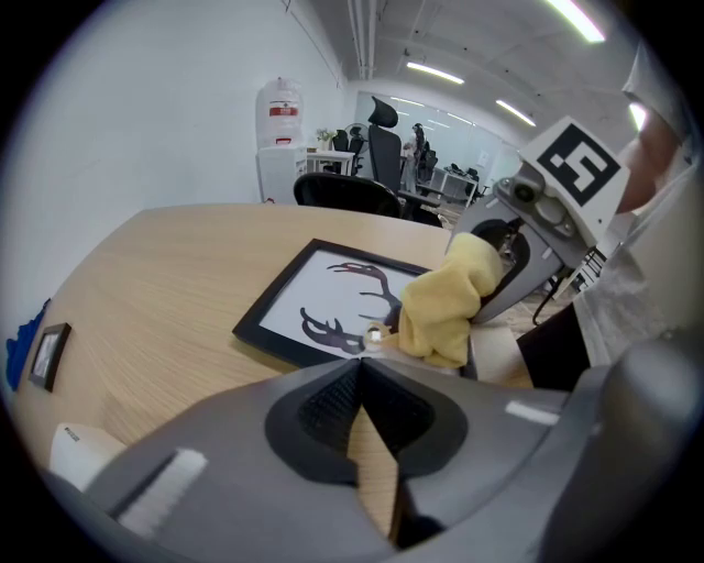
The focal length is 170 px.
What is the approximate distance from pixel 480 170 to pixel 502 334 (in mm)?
4520

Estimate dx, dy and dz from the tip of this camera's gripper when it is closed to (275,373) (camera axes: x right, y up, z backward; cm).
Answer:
(-6.7, -1.8, -0.1)

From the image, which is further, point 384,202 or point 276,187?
point 276,187

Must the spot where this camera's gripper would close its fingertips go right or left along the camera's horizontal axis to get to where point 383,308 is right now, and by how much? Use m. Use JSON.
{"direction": "right", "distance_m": 0.022}

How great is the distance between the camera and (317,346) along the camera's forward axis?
124mm

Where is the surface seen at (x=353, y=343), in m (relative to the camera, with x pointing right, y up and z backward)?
(0.001, -0.051, -0.131)

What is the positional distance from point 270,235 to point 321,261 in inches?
4.31

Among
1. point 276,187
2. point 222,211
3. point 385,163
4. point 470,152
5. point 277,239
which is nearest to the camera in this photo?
point 277,239

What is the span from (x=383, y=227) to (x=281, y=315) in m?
0.236

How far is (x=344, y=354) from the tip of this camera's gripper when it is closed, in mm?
20

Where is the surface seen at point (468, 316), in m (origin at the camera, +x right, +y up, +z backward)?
(0.082, -0.025, -0.103)

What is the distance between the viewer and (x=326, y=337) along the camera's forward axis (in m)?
0.131

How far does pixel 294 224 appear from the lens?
0.267 m

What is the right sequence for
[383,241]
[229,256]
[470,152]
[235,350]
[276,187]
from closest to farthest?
[235,350], [229,256], [383,241], [276,187], [470,152]

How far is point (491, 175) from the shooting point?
2.696 meters

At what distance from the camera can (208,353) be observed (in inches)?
4.30

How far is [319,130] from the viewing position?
173.2 centimetres

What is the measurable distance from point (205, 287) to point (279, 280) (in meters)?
0.096

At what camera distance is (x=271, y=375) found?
0.359 ft

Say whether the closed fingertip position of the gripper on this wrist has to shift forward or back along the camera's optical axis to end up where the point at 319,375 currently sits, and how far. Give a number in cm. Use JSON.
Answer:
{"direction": "back", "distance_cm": 2.4}

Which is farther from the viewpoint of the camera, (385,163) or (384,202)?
(385,163)

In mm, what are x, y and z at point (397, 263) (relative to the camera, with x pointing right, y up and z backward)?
(57, 23, -205)

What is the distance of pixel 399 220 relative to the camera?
0.327m

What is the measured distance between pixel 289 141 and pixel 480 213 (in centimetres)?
130.8

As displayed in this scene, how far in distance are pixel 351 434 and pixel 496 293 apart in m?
0.157

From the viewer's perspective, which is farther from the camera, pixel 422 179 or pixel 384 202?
pixel 422 179

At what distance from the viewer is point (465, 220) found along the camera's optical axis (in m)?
0.136
